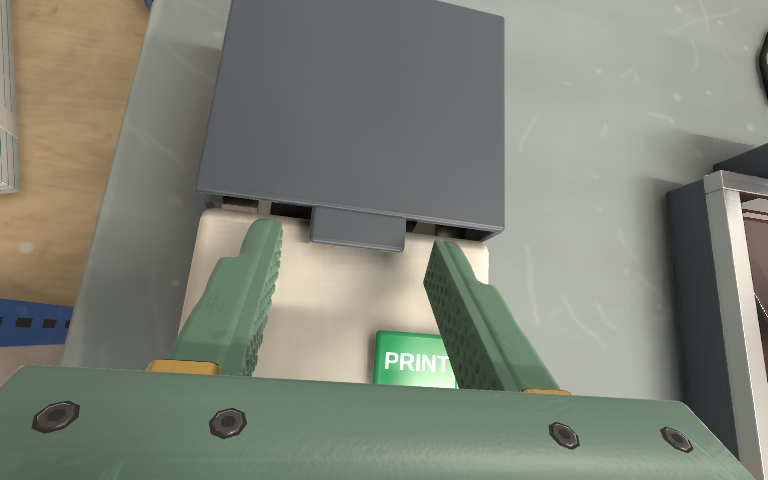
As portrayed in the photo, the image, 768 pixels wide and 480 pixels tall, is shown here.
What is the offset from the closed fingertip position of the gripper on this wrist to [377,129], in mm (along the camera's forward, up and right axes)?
(25, 54, 7)

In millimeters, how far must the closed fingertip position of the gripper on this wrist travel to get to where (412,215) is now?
34

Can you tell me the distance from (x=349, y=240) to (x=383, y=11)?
0.373 feet

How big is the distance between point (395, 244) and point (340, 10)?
113 mm

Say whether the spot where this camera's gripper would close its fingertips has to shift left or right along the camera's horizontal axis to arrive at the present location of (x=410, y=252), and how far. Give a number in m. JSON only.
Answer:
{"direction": "right", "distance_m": 0.022}

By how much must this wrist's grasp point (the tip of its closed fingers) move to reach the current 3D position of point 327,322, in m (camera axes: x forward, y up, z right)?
(0.015, -0.029, -0.013)

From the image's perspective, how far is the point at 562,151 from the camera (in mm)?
335

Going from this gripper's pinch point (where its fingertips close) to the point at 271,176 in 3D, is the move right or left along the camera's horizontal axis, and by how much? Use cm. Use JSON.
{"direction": "left", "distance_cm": 3.5}

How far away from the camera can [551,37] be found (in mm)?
361

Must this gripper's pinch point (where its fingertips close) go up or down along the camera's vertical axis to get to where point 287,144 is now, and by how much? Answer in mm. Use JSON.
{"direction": "up", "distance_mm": 45}

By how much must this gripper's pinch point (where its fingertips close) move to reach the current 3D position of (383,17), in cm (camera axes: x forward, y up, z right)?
(3.9, 11.1, 1.0)

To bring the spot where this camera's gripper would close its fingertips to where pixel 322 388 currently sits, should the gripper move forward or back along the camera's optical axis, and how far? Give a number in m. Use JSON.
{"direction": "back", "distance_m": 0.090}

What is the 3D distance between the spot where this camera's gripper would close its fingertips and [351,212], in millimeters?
22

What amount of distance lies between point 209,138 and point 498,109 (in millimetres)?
131

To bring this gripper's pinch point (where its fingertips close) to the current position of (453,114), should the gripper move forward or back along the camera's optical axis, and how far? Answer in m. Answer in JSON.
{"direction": "forward", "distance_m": 0.035}

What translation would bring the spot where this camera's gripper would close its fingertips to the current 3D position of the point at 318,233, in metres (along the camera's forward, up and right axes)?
(0.009, 0.008, -0.016)

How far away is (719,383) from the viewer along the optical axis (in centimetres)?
28.3

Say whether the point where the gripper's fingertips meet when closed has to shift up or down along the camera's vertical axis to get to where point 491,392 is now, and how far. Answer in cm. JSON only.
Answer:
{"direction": "down", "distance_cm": 2.1}

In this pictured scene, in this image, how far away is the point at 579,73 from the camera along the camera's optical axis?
358mm

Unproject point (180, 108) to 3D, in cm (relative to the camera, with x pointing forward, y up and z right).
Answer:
(27.5, 9.0, -13.9)
